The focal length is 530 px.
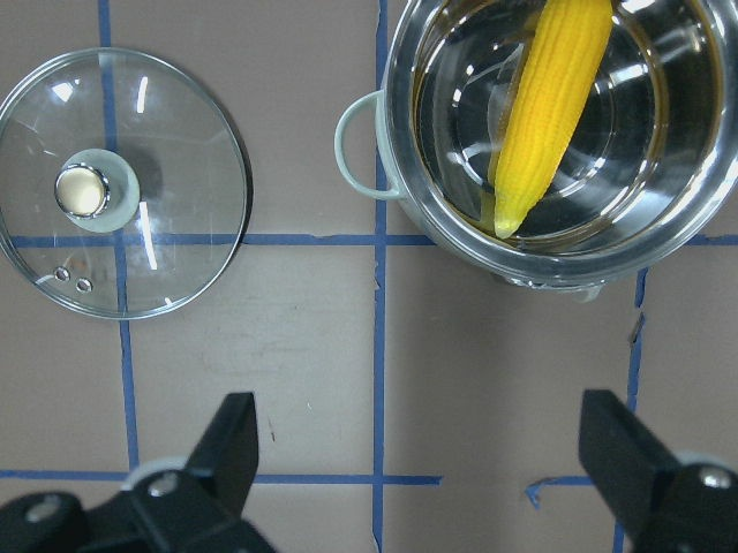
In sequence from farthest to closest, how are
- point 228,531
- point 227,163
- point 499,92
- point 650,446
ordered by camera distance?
point 227,163, point 499,92, point 650,446, point 228,531

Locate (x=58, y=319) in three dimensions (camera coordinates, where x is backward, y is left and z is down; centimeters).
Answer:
(-49.2, 29.2, 4.1)

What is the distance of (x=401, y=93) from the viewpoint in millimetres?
328

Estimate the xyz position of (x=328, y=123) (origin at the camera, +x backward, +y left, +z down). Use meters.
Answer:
(-0.480, 0.041, -0.137)

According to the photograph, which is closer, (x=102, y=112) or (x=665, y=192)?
(x=665, y=192)

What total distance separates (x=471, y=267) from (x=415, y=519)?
0.787 feet

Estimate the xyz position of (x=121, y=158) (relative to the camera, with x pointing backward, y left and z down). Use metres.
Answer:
(-0.442, 0.209, -0.097)

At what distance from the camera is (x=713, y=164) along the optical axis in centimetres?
34.9

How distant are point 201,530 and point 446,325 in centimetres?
41.5

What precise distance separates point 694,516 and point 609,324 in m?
0.429

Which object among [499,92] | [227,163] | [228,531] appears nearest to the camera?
[228,531]

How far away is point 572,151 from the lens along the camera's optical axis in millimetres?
444

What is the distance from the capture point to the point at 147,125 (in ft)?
1.574

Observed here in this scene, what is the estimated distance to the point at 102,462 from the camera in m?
0.497

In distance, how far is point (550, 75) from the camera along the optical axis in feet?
1.131

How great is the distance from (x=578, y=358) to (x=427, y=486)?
0.601ft

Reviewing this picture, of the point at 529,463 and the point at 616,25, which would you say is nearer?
the point at 616,25

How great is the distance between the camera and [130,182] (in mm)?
442

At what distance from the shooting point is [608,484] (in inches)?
4.88

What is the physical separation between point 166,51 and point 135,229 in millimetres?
163

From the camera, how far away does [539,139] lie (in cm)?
34.9

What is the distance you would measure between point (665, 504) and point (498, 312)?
39.7 cm

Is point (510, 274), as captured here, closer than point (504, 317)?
Yes
